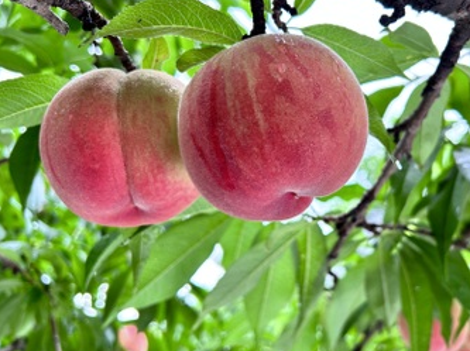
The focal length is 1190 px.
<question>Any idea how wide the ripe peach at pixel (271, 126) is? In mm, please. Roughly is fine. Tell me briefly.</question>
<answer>The ripe peach at pixel (271, 126): about 76 mm.</answer>
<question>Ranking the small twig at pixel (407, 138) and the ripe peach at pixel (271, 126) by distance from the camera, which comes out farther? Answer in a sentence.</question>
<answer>It would be the small twig.</answer>
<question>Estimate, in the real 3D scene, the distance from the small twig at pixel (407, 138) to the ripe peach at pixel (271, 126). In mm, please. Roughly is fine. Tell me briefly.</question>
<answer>Best guess: 220 mm.</answer>
